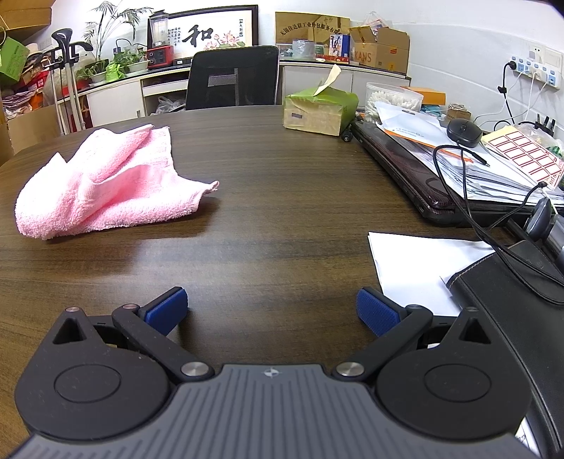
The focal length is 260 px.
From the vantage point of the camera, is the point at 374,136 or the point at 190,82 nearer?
the point at 374,136

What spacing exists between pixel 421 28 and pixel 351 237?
1676mm

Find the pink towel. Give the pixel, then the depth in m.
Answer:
(102, 184), 0.185 m

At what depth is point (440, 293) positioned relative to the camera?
150mm

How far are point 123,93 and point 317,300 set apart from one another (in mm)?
1660

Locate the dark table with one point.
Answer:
(282, 198)

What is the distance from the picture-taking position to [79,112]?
110.0cm

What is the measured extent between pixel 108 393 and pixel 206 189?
0.629 feet

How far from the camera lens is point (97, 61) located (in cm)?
123.6

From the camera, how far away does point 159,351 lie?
0.203 feet

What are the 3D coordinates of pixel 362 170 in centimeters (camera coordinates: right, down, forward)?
(10.1, -7.1, 28.7)

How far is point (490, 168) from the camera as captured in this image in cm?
22.5

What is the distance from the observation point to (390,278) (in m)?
0.163

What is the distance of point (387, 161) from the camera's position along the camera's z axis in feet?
0.858

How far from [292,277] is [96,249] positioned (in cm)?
16.0

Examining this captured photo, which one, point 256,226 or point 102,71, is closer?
point 256,226

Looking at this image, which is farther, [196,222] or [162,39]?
[162,39]

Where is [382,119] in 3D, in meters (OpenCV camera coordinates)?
(0.154, -0.158, 0.327)

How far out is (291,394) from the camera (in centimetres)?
4.9
